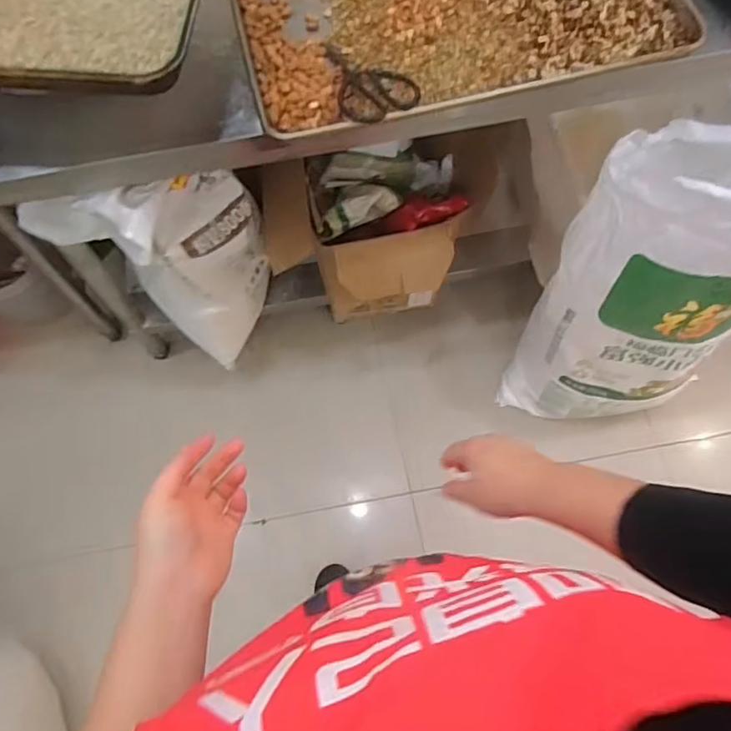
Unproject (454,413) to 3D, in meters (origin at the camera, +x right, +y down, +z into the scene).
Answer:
(0.211, 0.116, 1.427)

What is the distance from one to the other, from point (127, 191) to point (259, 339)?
2.061 feet

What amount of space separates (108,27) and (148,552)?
0.59 meters

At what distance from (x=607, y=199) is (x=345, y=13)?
47.0 centimetres

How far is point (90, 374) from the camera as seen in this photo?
1475mm

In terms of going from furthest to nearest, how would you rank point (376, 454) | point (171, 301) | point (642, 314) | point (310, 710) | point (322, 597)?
1. point (376, 454)
2. point (171, 301)
3. point (642, 314)
4. point (322, 597)
5. point (310, 710)

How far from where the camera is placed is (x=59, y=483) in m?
1.40

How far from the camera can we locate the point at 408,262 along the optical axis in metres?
1.04

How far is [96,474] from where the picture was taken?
1404 millimetres

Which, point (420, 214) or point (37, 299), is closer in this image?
point (420, 214)

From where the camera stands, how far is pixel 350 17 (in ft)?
2.74

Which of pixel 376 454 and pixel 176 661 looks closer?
pixel 176 661

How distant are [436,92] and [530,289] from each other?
816 millimetres

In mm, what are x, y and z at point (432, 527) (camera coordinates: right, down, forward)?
(148, 368, 1332)

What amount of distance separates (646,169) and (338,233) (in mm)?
502

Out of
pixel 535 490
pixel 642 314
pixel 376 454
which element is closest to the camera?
pixel 535 490

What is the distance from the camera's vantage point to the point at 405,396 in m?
1.41

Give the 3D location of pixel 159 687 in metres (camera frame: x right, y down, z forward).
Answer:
(-0.134, 0.208, 0.369)

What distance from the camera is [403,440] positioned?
138.7 cm

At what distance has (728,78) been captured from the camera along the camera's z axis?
114.0 centimetres

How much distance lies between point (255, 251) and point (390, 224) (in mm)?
276

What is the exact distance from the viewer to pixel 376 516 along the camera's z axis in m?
1.35

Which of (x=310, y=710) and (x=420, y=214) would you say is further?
(x=420, y=214)
